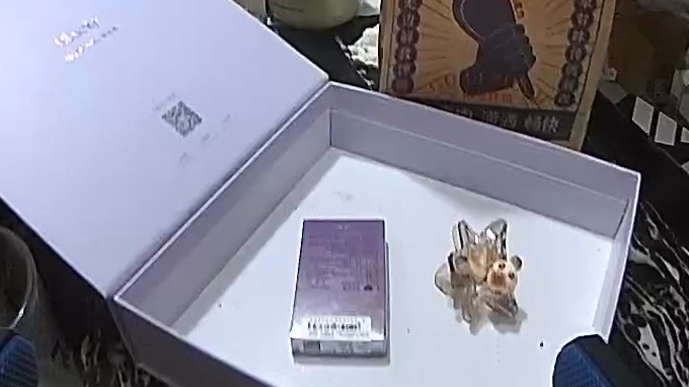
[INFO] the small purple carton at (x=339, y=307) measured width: 50mm
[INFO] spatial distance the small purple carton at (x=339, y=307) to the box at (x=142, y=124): 150mm
